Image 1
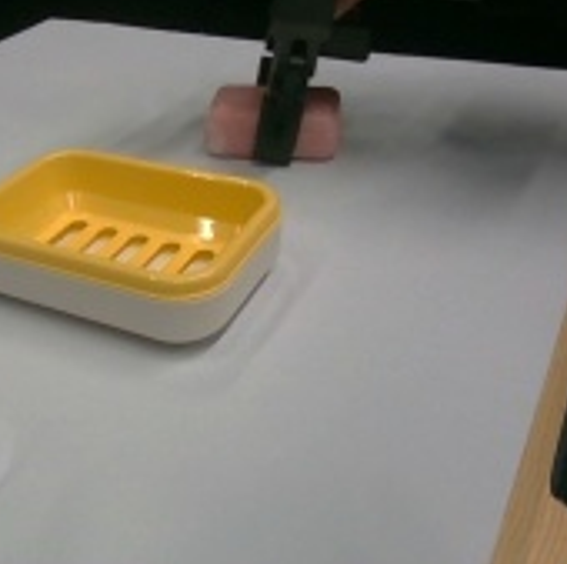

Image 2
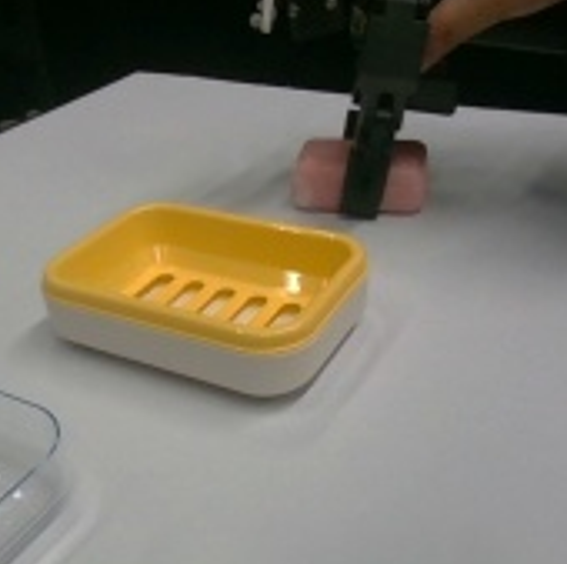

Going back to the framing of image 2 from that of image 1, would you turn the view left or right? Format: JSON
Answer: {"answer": "left"}
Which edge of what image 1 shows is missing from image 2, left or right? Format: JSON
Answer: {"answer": "right"}
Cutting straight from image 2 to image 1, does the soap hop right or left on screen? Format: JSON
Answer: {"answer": "left"}
